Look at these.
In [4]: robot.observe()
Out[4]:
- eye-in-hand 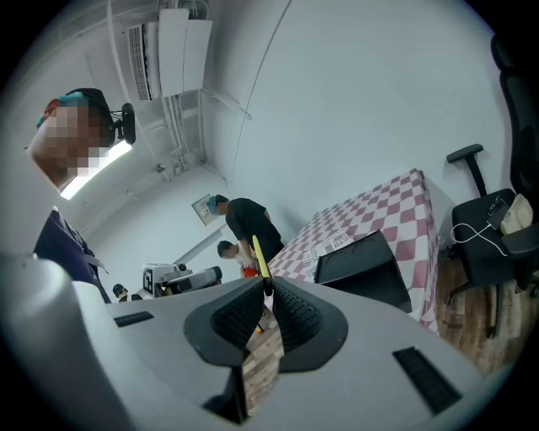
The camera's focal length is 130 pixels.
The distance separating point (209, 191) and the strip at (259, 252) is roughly 113.0 in.
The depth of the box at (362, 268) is 11.1 in.
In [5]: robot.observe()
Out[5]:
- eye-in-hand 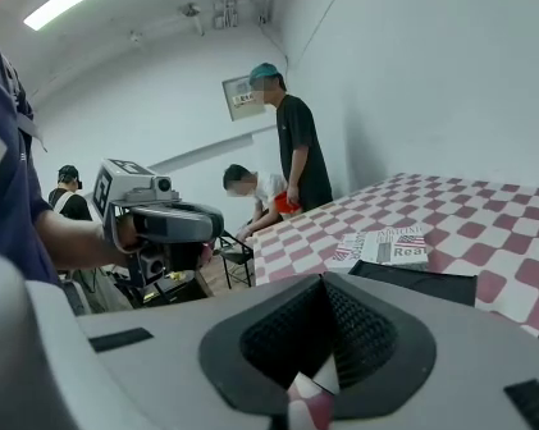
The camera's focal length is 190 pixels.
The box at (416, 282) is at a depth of 11.2 in.
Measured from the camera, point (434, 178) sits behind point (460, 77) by 13.9 in.
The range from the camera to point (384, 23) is 23.1 in.
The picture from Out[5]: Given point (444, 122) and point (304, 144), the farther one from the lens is point (304, 144).
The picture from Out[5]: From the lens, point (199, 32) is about 76.2 in away.
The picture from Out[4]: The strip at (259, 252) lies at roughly 5.2 in from the camera.
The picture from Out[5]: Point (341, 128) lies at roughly 61.5 in from the camera.
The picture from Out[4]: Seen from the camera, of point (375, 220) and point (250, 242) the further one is point (250, 242).
